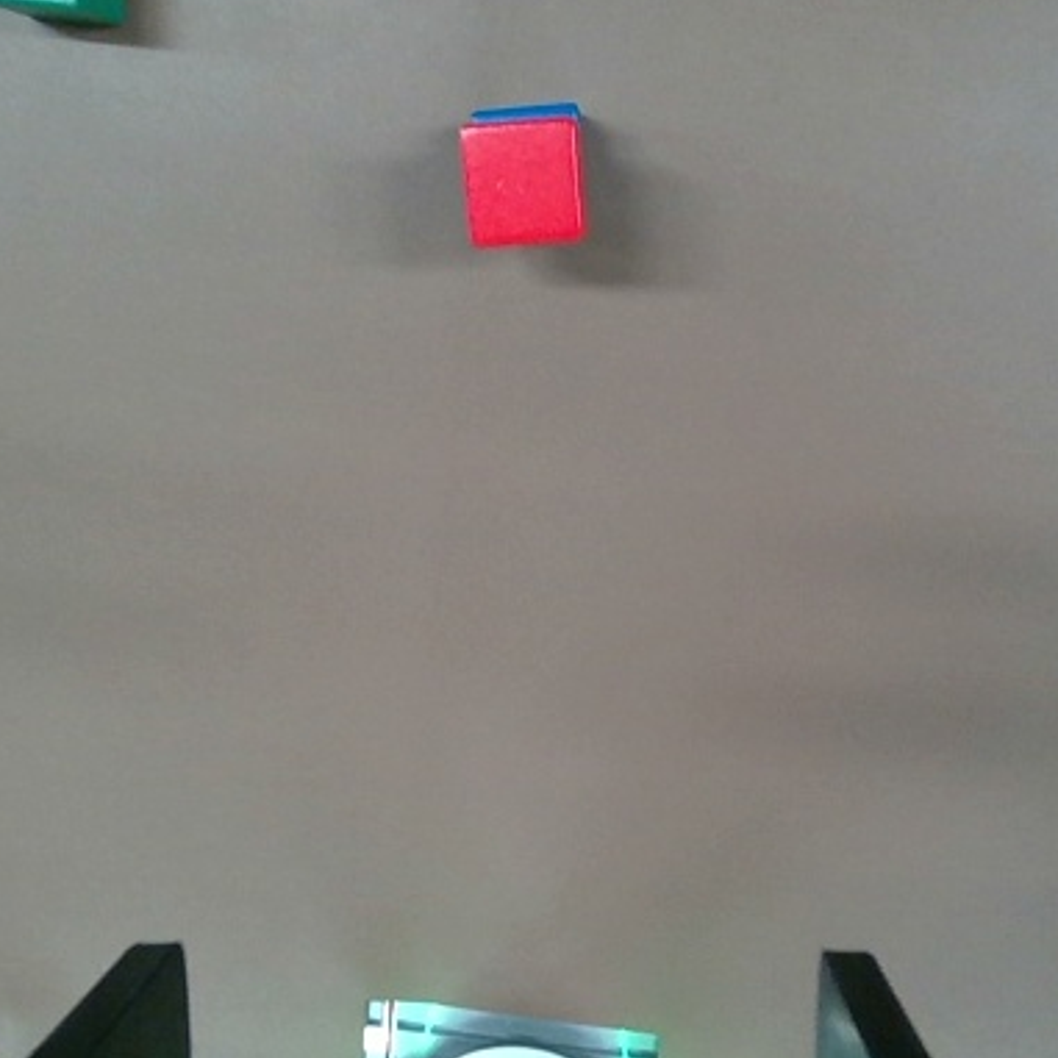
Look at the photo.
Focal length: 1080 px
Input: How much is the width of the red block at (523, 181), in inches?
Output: About 2.0in
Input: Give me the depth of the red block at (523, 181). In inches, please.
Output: About 18.1in
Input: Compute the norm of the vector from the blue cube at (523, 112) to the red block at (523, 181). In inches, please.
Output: About 1.9in
